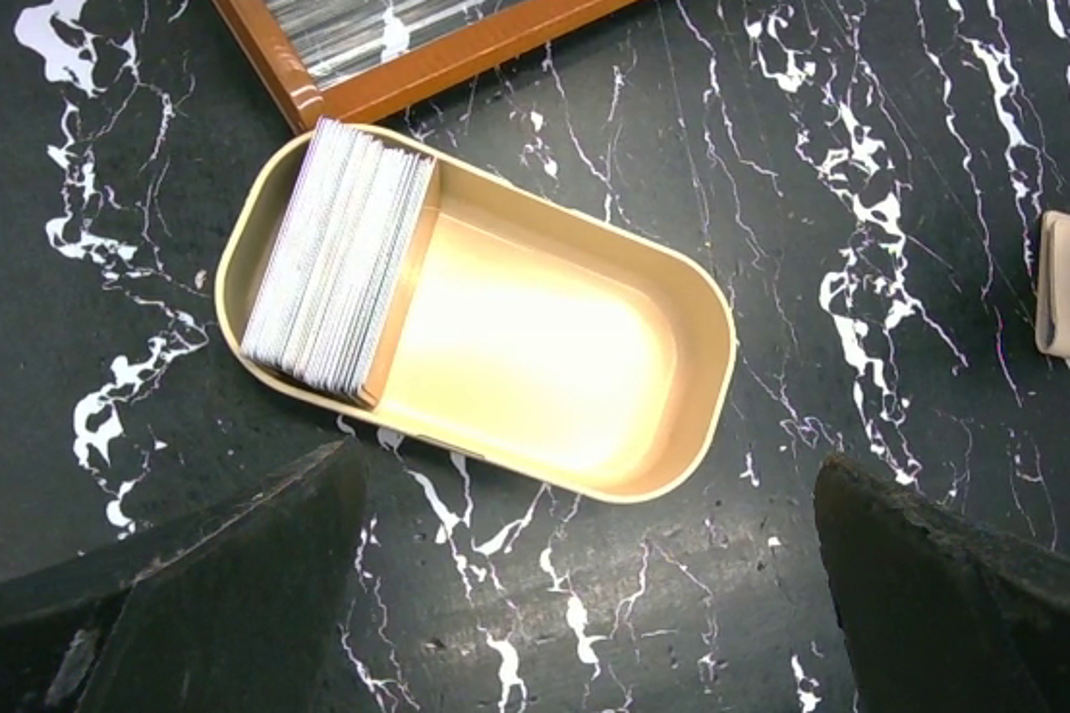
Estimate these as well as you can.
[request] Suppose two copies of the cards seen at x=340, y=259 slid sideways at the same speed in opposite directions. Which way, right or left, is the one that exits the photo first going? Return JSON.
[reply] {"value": "left"}
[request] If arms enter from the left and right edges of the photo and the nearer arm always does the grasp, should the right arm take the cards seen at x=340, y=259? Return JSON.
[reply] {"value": "no"}
